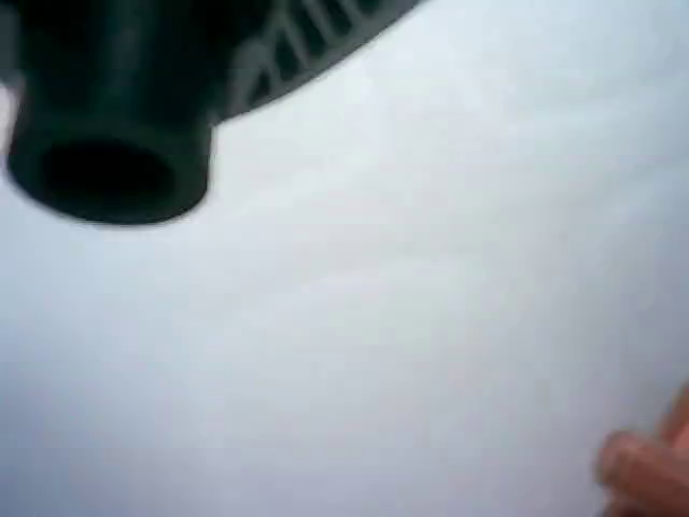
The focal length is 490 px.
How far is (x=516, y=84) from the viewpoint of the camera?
0.18 metres

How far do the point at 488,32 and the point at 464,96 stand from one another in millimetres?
22

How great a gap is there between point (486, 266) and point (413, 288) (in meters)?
0.03

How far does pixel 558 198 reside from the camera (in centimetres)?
19.6

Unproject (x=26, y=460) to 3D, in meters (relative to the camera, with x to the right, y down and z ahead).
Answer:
(-0.139, 0.093, 0.217)

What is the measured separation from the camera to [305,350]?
0.21m

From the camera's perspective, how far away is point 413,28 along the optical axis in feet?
0.54

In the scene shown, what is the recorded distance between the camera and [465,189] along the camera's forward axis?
0.19 m

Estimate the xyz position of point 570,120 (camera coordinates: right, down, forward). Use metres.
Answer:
(0.087, -0.049, 0.184)

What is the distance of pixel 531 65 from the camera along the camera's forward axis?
0.573ft

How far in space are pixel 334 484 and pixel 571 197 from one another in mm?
171

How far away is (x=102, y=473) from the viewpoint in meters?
0.22

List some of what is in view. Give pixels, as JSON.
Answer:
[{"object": "black sleeve", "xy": [109, 156]}]

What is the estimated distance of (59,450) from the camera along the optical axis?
21.6 centimetres

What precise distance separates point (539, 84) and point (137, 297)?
0.562 ft
